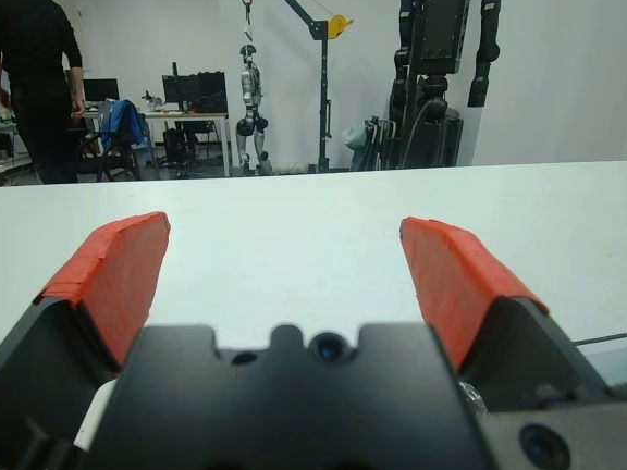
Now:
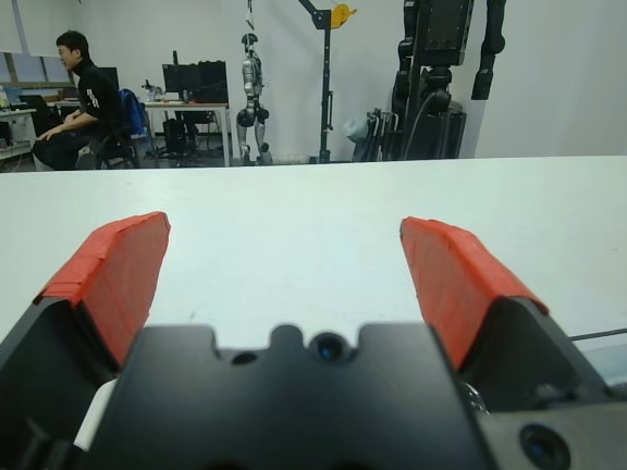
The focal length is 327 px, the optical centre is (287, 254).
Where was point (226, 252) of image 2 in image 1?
[228, 262]
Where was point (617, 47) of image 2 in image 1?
[612, 52]
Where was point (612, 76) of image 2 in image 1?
[607, 81]
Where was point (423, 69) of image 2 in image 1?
[420, 77]
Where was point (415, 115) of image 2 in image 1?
[412, 123]
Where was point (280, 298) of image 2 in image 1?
[282, 307]
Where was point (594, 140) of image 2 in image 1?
[591, 145]
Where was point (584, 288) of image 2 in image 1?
[582, 294]
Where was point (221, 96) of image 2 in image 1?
[220, 106]
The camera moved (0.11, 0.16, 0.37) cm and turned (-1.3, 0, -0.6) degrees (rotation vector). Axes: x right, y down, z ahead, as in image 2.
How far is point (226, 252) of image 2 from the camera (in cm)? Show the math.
Same point in image 1: (228, 262)
Lens distortion: small
With the camera's turn undone = (228, 262) rotated by (1.3, 0, 0.6) degrees = (228, 254)
Parallax in x = 228 - 226 = 2 px, too small to triangulate
Estimated depth ≈ 32.9 cm
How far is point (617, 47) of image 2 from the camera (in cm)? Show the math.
Same point in image 1: (612, 52)
Lens distortion: too large to triangulate
Estimated depth ≈ 205.0 cm
